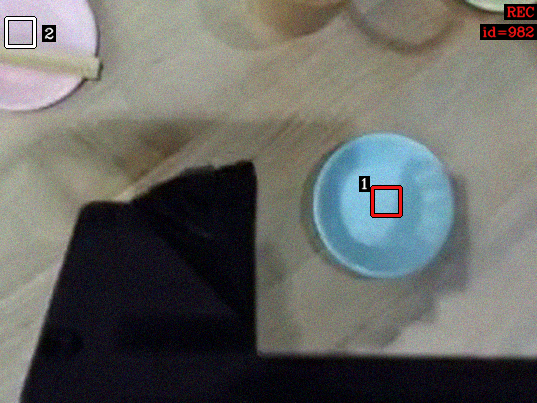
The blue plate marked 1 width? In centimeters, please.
Approx. 8 cm.
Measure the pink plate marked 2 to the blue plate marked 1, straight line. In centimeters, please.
Approx. 22 cm.
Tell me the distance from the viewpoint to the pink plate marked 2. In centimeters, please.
Approx. 34 cm.
